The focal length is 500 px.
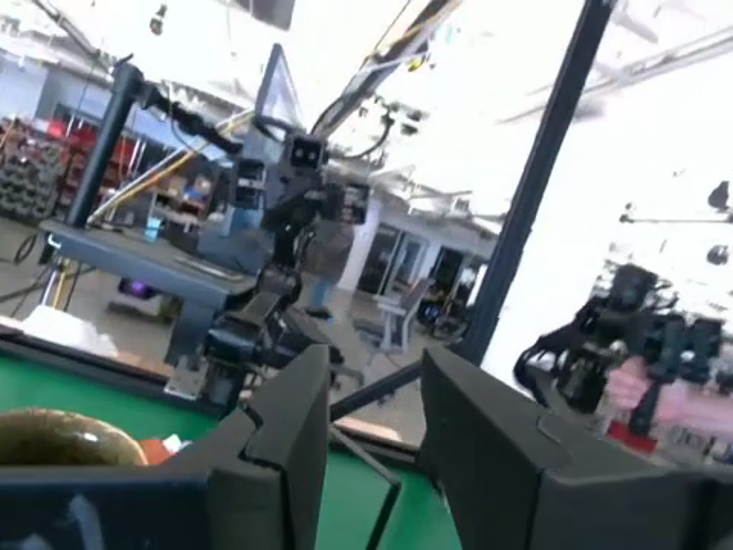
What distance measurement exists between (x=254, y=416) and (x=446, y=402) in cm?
3.6

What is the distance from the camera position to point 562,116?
0.791 meters

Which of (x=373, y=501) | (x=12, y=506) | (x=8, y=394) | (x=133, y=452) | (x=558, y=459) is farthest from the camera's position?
(x=373, y=501)

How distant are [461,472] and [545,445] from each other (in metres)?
0.022

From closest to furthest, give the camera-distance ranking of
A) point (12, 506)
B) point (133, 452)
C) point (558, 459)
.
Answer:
point (12, 506) → point (558, 459) → point (133, 452)

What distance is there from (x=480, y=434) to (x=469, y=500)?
14mm

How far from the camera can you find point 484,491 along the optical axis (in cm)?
7.4

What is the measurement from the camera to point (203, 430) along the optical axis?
70.3cm

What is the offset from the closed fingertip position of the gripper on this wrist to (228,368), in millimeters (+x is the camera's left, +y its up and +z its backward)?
(218, -126, -645)

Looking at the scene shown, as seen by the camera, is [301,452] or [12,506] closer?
[12,506]

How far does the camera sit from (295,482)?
6.2 cm

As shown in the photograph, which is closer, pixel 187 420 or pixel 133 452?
pixel 133 452

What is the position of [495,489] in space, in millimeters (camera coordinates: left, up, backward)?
(-18, -30, -70)

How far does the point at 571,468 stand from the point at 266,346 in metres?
0.719

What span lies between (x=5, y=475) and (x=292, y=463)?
34mm

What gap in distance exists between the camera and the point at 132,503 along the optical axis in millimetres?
34

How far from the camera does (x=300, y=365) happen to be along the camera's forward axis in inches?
3.65

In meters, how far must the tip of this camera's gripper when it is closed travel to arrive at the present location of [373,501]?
0.660

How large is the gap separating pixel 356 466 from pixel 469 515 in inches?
29.90

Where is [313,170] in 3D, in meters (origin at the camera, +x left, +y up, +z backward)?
(0.071, 0.137, -0.651)

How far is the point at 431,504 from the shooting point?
2.466 feet

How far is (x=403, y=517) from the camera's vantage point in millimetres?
683

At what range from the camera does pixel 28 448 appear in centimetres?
28.4

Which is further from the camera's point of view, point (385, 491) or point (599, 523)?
point (385, 491)

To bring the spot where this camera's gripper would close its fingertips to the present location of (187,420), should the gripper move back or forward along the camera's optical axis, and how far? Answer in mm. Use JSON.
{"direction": "forward", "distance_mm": 604}

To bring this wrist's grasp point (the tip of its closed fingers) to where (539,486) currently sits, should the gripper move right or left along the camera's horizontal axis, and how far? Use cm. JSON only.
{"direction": "right", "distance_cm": 1.8}

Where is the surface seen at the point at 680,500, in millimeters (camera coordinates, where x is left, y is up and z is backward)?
(-24, -17, -39)
